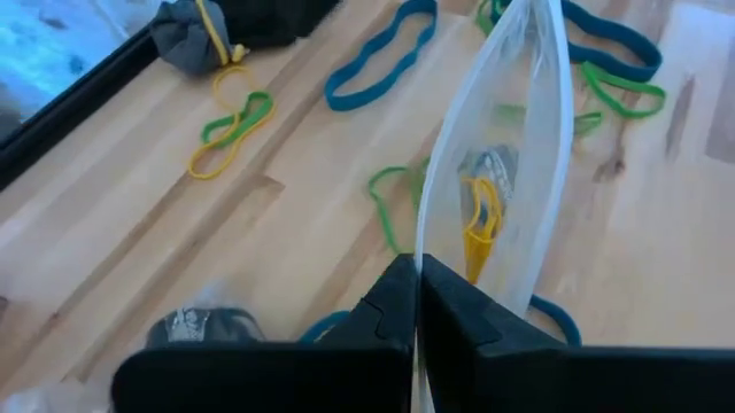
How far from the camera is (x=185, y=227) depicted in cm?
28.8

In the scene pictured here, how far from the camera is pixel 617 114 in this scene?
29.4 centimetres

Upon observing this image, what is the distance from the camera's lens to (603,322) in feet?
0.726

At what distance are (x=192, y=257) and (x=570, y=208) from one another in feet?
0.903

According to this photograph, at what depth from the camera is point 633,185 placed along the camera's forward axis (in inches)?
10.33

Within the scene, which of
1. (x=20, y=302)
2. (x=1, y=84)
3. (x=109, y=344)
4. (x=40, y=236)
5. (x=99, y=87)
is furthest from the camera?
(x=1, y=84)

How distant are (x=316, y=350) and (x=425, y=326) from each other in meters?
0.059

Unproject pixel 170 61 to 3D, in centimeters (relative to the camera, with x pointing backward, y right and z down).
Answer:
(-35.9, -19.6, -14.5)

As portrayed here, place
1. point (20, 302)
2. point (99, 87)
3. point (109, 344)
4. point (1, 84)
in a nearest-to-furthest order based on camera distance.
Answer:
point (109, 344) → point (20, 302) → point (99, 87) → point (1, 84)

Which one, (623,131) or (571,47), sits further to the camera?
(571,47)

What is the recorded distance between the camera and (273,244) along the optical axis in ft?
0.892

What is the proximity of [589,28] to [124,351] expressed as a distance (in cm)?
46.2

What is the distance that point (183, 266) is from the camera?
0.271 m

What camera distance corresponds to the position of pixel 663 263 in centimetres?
23.4

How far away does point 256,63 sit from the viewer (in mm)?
374

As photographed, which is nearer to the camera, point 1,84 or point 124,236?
point 124,236

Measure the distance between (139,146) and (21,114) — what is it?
1070 millimetres

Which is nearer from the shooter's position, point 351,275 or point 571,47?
point 351,275

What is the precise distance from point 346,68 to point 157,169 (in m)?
0.189

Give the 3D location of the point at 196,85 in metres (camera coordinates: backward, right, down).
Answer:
(-0.368, -0.173, -0.124)

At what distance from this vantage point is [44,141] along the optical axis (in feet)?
1.122

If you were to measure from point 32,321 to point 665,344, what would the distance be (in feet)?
1.364

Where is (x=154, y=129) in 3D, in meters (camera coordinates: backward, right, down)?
(-0.345, -0.202, -0.075)
